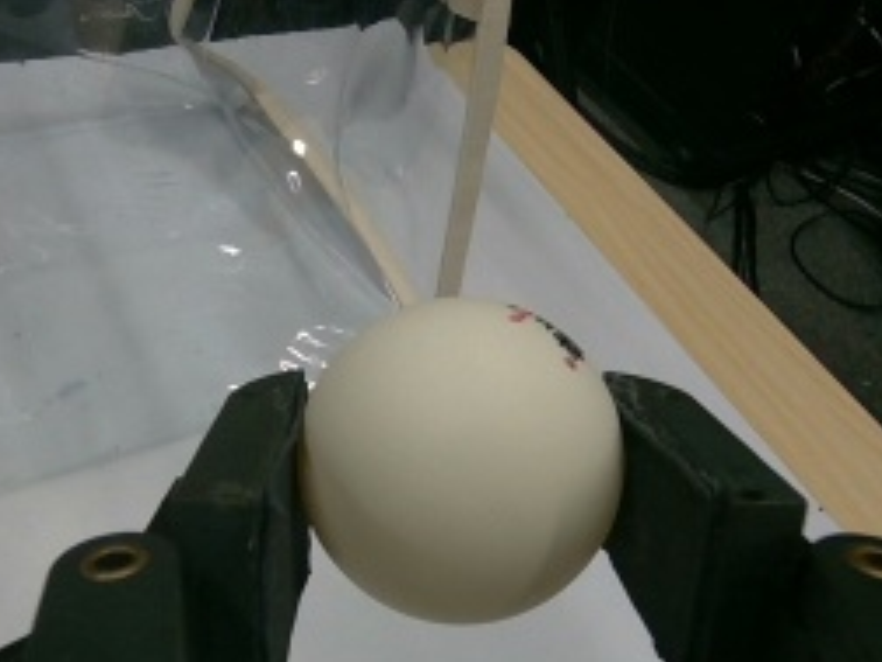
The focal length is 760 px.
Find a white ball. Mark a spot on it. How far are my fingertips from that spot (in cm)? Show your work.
Where the fingertips would meet: at (450, 446), depth ≈ 11.2 cm
White ball: at (460, 460), depth ≈ 8.0 cm
Ahead = object depth - fingertip depth = 8.0 - 11.2 = -3.2 cm
Right of the fingertips ≈ -0.2 cm
Down from the fingertips ≈ -0.1 cm
Total distance = sqrt(ahead^2 + right^2 + down^2) = sqrt((-3.2)^2 + (-0.2)^2 + (-0.1)^2) = 3.2 cm
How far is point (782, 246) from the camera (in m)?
1.483
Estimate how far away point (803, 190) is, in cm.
161.3
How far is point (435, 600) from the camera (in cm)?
8.5
